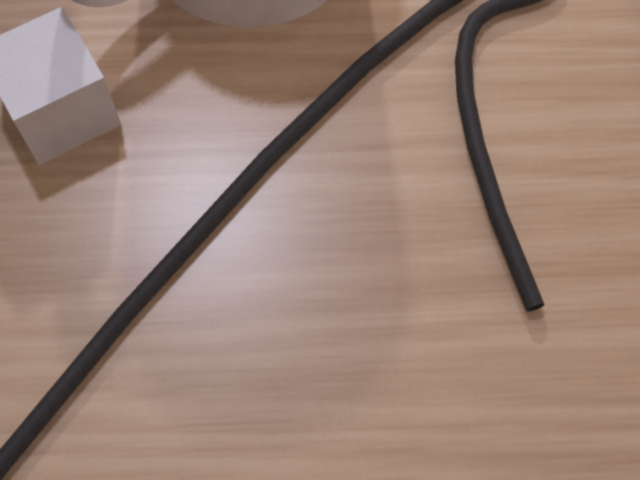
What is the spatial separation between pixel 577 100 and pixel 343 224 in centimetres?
9.0

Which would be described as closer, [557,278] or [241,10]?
[557,278]

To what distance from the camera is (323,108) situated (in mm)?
323

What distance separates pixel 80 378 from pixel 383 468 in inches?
3.60

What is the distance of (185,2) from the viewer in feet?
1.110

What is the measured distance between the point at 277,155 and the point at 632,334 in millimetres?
122

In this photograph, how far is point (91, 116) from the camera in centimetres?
31.3

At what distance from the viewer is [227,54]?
0.336 metres

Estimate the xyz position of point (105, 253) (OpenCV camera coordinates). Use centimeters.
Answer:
(-6.7, 0.4, 30.9)

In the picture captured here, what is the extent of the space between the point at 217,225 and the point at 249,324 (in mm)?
33

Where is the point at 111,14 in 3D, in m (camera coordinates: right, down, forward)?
(-0.072, -0.078, 0.342)

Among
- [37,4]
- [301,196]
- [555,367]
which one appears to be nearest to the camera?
[555,367]

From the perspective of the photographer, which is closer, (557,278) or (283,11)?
(557,278)

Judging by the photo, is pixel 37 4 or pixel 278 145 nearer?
pixel 278 145

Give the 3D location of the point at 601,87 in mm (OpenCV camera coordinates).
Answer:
(94, -51, 332)

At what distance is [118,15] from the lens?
0.342 metres

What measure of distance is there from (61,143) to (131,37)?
48 mm

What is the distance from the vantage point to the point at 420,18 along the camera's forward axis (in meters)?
0.335

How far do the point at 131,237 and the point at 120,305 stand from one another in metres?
0.024

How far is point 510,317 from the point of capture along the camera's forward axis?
0.302 m

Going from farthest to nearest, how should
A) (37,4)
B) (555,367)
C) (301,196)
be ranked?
(37,4) > (301,196) > (555,367)

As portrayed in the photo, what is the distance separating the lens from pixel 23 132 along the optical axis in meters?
0.301

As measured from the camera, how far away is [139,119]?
32.7 cm
